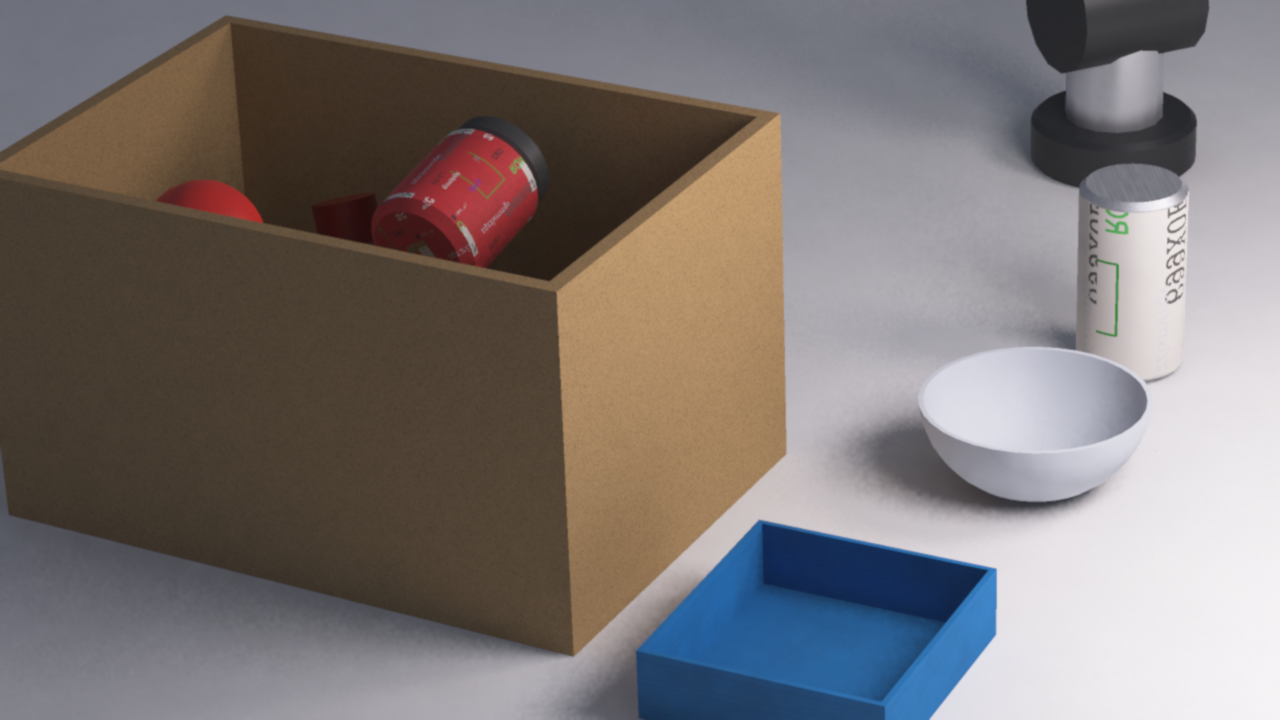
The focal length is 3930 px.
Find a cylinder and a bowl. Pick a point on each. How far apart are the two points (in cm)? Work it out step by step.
Cylinder: pixel (346, 217), depth ≈ 229.8 cm
Bowl: pixel (1035, 420), depth ≈ 233.9 cm
Difference across the image ≈ 42.4 cm
Depth difference = 233.9 - 229.8 = 4.1 cm
Total distance = √(difference across the image² + depth difference²) = √(42.4² + 4.1²) = 42.6 cm
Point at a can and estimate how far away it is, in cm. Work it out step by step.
Location: (1133, 268)
Opposite edges: (1128, 368), (1134, 164)
Span in the image = √((1134 - 1128)² + (368 - 164)²) = 204 px
Real span ≈ 12.5 cm
Depth = focal length × real span / span in the image = 3930 × 12.5 / 204 = 240.8 cm
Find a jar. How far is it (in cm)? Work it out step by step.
Location: (465, 195)
Opposite edges: (421, 162), (507, 242)
Span in the image = √((507 - 421)² + (242 - 162)²) = 117 px
Real span ≈ 6.7 cm
Depth = focal length × real span / span in the image = 3930 × 6.7 / 117 = 225.1 cm
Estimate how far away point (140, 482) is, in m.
2.24
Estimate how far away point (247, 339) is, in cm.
215.7
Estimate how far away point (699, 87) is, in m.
2.85
